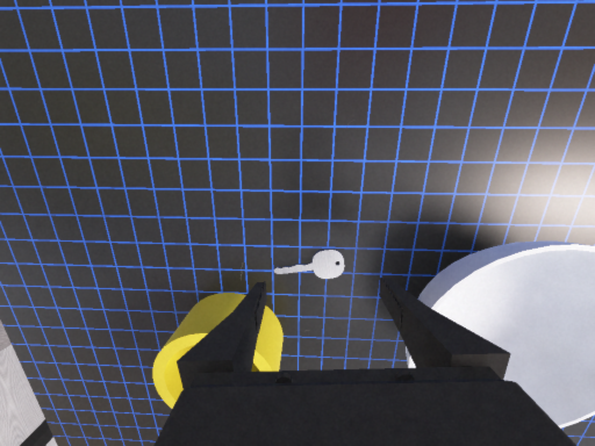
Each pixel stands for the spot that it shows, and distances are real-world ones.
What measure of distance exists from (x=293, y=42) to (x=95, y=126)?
0.153m

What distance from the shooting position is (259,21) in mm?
142

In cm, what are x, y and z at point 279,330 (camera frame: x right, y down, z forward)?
(-1.6, 9.7, 20.3)

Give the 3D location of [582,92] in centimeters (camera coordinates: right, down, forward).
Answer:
(18.5, -8.5, 14.6)

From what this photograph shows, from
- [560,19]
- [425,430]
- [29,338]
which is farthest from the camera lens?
[29,338]

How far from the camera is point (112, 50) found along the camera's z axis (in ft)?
0.492

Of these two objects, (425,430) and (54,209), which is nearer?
(425,430)

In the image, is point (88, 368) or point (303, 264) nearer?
point (303, 264)

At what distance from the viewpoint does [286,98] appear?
15.4 centimetres

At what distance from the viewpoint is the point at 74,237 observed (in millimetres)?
192

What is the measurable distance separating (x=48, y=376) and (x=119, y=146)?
0.270 metres

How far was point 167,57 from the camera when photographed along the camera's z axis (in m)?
0.150

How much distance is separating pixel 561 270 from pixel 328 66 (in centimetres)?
21.9

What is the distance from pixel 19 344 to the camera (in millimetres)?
230

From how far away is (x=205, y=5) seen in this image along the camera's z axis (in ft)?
0.462

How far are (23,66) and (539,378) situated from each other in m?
0.449

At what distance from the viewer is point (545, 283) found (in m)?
0.176
